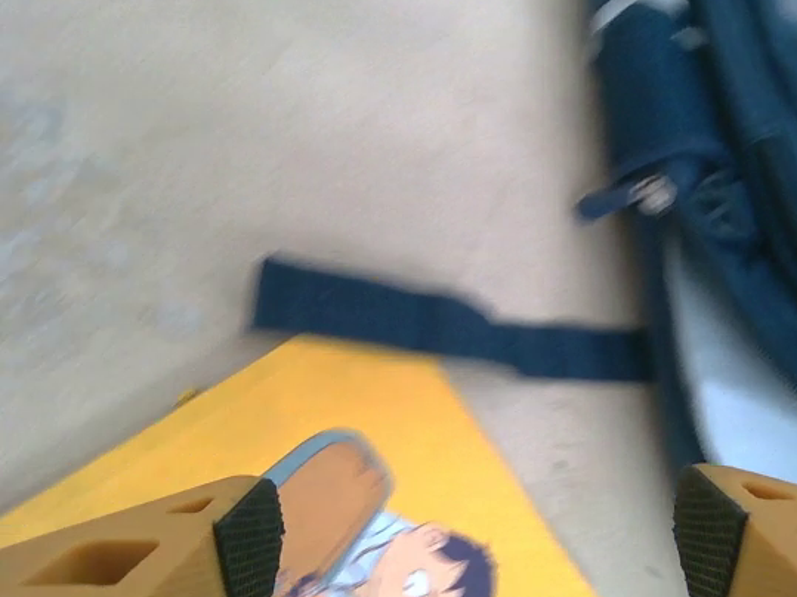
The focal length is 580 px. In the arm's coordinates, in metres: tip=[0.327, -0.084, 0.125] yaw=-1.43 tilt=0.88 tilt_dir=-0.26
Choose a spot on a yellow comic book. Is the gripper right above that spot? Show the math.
Yellow comic book: pixel (422, 444)
Going straight down, the gripper lands at: (334, 489)
Offset right in the image ≈ 0.027 m
Offset up in the image ≈ 0.014 m
Image right, in the arm's axes = (cos(yaw), sin(yaw)) = (cos(-1.43), sin(-1.43)) = (0.140, -0.990)
Image up, in the arm's axes = (-sin(yaw), cos(yaw)) = (0.990, 0.140)
Move = offset right × image right + offset up × image up = 0.027 × (0.140, -0.990) + 0.014 × (0.990, 0.140) = (0.018, -0.025) m
Target = tip + move = (0.327, -0.084) + (0.018, -0.025) = (0.345, -0.109) m
Distance to move = √(0.018² + (-0.025)²) = 0.031 m
Lined up (within 0.02 m)? 0.031 ≥ 0.02, so no
